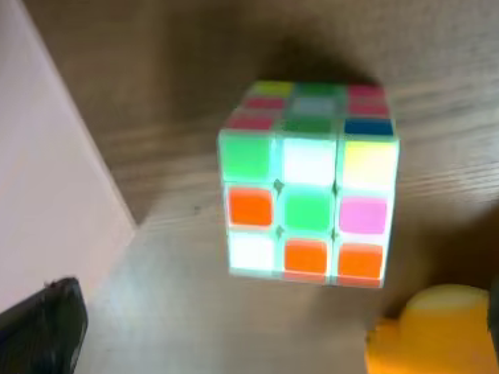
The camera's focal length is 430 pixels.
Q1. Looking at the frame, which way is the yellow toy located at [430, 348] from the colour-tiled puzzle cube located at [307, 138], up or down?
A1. down

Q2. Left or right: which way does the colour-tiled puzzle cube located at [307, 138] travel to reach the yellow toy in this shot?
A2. right

